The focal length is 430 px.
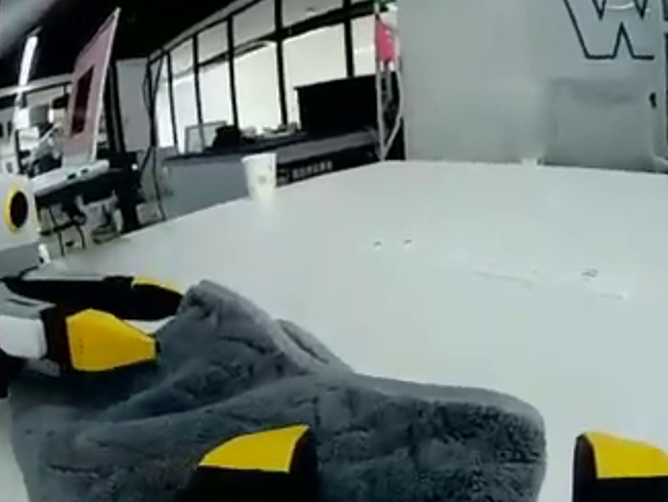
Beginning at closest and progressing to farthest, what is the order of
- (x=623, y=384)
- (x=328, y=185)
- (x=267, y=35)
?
1. (x=623, y=384)
2. (x=328, y=185)
3. (x=267, y=35)

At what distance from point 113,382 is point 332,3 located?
433.5cm

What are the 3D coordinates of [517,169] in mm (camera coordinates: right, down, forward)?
(401, -183, 884)

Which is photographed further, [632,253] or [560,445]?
[632,253]

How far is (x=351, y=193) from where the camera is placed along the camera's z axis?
805mm

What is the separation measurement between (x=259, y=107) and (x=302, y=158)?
2822mm

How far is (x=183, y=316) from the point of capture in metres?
0.238

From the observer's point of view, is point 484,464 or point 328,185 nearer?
point 484,464

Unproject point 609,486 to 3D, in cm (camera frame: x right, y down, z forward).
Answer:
(5.2, 4.9, 6.5)

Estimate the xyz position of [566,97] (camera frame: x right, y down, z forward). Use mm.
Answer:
(1039, -718, 1686)

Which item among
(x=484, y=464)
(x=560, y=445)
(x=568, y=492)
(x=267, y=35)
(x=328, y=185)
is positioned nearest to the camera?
(x=484, y=464)

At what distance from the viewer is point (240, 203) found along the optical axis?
84.9 centimetres

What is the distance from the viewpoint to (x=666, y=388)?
173 mm

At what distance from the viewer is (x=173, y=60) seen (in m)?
6.051

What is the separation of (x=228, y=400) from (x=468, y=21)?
267.6 centimetres

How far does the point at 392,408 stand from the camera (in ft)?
0.471

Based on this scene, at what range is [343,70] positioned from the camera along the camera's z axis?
389.4 cm

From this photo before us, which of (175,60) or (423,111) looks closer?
(423,111)

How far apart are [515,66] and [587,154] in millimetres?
846

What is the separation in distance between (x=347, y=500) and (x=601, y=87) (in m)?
2.024

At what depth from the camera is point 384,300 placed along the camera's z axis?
13.57 inches

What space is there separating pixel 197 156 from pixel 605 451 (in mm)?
2878

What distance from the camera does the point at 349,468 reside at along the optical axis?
0.119 m
